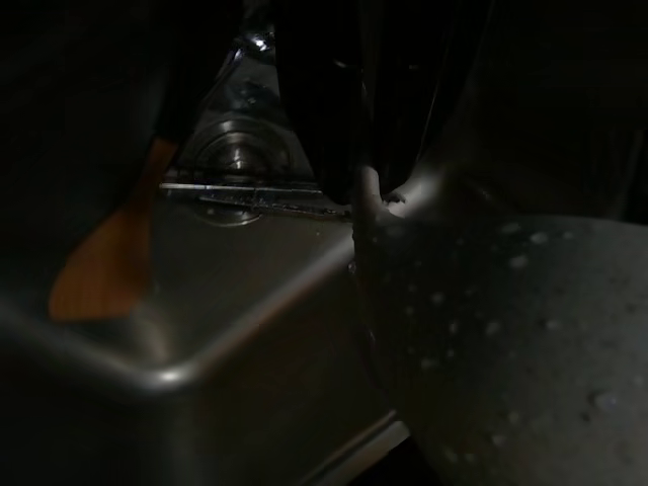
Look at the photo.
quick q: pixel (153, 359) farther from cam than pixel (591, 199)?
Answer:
Yes.
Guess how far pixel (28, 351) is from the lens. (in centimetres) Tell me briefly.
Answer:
31.7 cm or so.
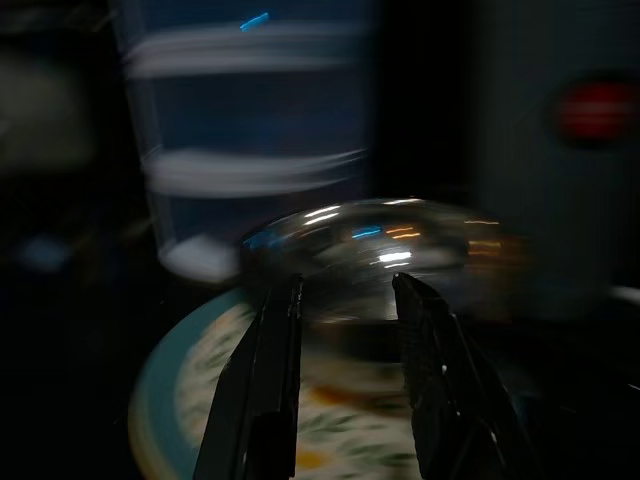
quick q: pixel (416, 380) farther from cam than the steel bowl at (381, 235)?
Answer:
No.
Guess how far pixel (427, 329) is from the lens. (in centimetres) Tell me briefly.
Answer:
8.6 cm or so.
